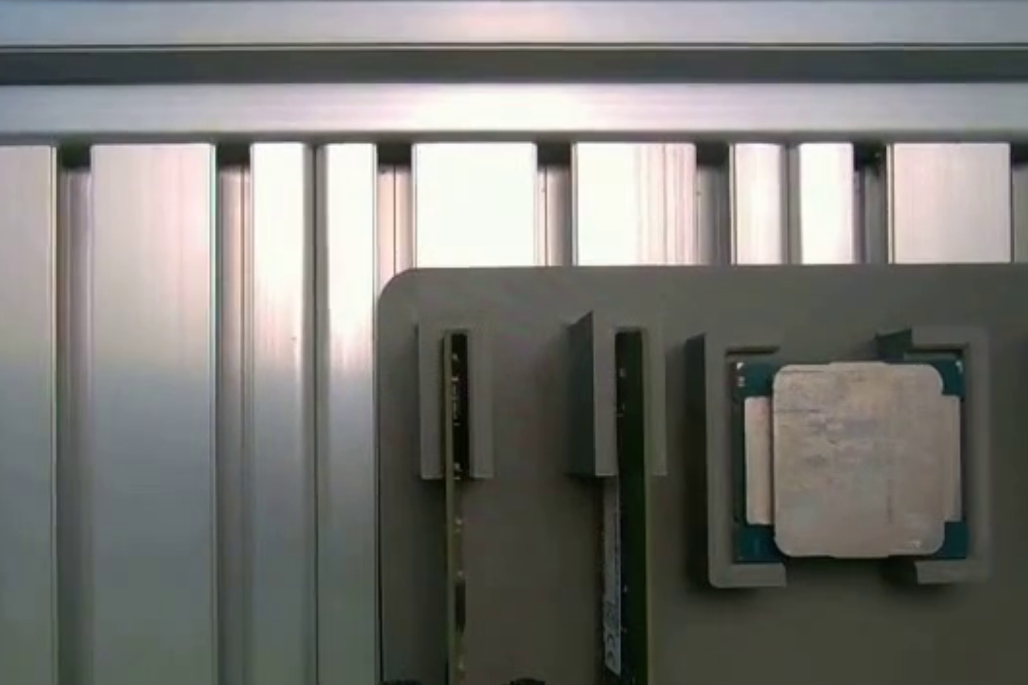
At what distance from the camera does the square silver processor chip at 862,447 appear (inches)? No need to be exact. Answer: 7
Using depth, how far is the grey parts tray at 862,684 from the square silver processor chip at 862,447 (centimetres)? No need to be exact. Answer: 6
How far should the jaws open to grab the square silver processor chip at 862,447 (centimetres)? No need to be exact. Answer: 4
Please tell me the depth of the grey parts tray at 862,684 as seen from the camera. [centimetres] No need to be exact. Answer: 18
